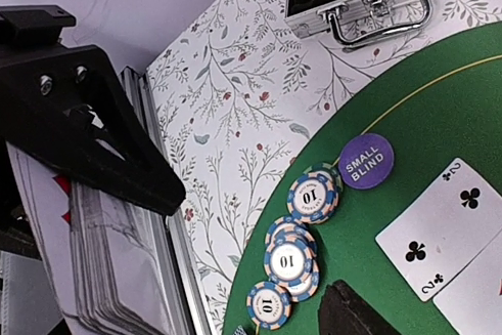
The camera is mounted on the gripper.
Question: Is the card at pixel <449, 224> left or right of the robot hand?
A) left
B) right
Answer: B

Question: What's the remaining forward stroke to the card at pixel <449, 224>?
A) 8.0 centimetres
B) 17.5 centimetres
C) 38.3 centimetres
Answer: A

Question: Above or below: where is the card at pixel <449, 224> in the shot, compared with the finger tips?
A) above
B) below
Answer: A

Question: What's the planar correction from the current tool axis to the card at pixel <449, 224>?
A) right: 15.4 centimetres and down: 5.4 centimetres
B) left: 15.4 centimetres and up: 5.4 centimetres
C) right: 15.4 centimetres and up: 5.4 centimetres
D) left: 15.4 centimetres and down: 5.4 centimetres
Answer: A

